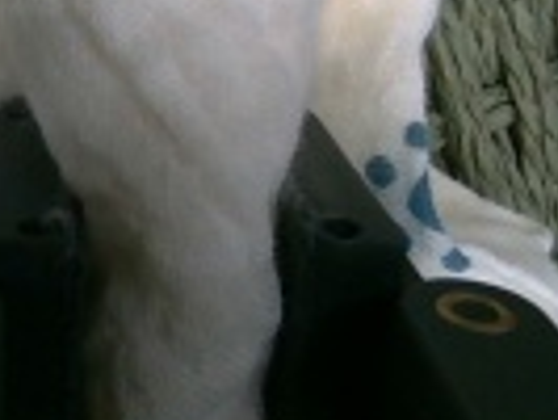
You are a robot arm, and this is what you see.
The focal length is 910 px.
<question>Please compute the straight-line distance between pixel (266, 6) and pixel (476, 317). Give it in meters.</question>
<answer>About 0.031 meters, straight-line.</answer>
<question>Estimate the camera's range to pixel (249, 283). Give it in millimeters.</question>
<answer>That's 81 millimeters.</answer>
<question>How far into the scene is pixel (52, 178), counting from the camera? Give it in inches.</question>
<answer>About 3.2 inches from the camera.</answer>
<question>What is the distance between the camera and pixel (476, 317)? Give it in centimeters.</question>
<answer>I'd say 8.1 centimeters.</answer>
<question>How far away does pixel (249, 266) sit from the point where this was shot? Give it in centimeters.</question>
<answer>Roughly 8.1 centimeters from the viewpoint.</answer>
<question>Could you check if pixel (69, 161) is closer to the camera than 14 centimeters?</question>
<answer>yep</answer>
